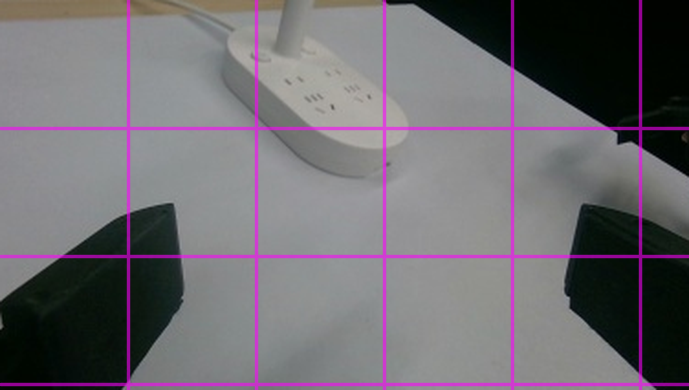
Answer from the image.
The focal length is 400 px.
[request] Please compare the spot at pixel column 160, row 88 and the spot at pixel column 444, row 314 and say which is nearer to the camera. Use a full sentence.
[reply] In the depth comparison of the spot at pixel column 160, row 88 and the spot at pixel column 444, row 314, the closer one is the spot at pixel column 444, row 314.
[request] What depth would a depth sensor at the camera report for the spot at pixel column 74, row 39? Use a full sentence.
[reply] In this image, the depth of the spot at pixel column 74, row 39 is roughly 31 centimetres.
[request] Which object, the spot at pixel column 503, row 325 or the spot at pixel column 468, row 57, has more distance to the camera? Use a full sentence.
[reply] Out of the spot at pixel column 503, row 325 and the spot at pixel column 468, row 57, the one further from the camera is the spot at pixel column 468, row 57.
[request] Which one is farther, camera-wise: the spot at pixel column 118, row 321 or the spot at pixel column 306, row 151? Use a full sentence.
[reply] Between the spot at pixel column 118, row 321 and the spot at pixel column 306, row 151, the more distant from the lens is the spot at pixel column 306, row 151.
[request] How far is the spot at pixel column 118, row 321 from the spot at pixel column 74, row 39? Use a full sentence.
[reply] In the real scene, the spot at pixel column 118, row 321 and the spot at pixel column 74, row 39 are separated by 33 centimetres, point to point.
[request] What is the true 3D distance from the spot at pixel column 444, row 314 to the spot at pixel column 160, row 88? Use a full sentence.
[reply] As the crow flies, the spot at pixel column 444, row 314 to the spot at pixel column 160, row 88 is 26 centimetres.
